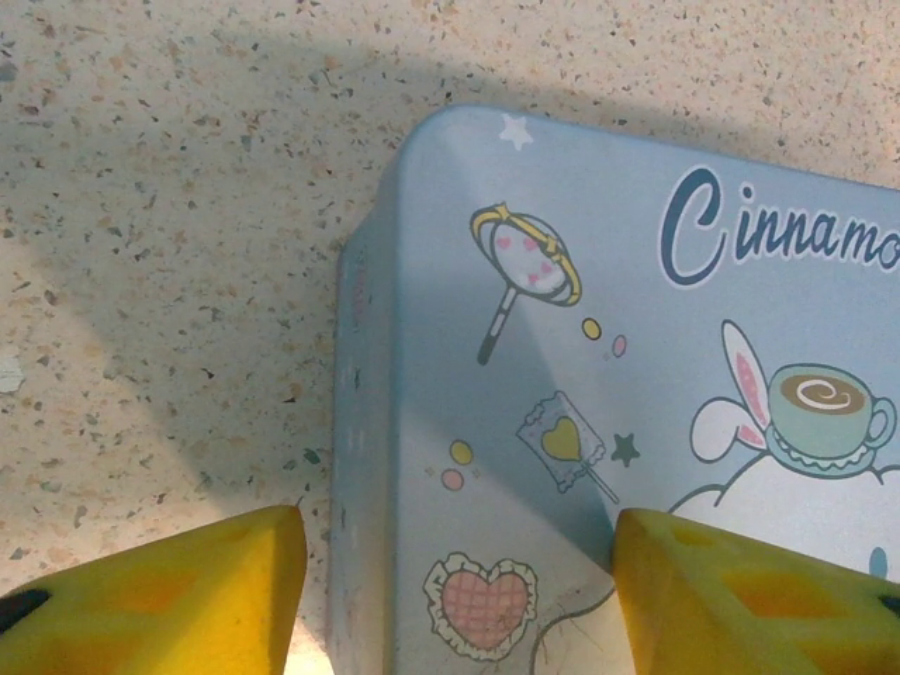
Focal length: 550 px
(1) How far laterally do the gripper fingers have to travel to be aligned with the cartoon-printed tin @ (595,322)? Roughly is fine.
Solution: 2 centimetres to the right
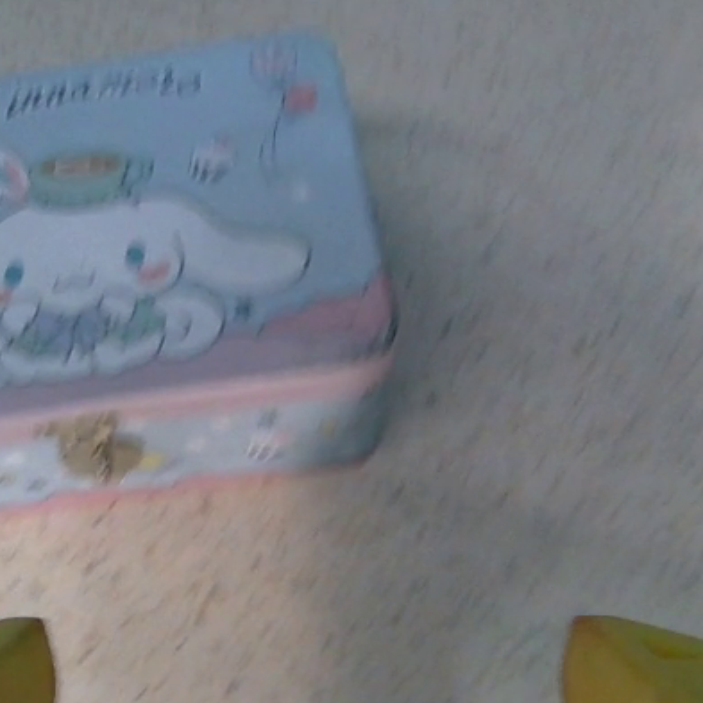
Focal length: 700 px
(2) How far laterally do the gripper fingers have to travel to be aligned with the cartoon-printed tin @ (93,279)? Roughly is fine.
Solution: 6 centimetres to the left
